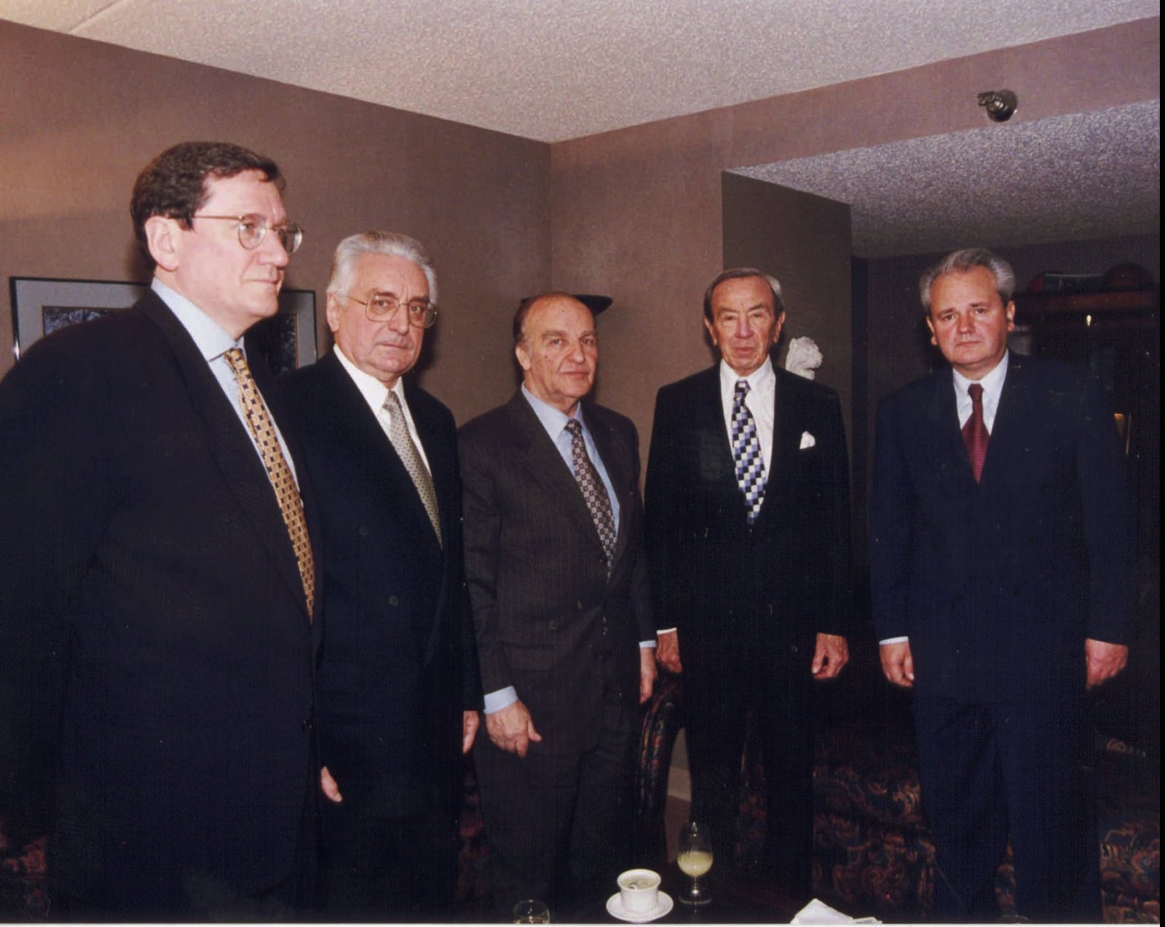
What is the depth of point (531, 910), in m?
1.94
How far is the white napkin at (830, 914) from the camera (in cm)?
191.3
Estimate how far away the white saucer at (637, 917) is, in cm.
201.6
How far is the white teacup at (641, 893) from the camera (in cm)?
201.6
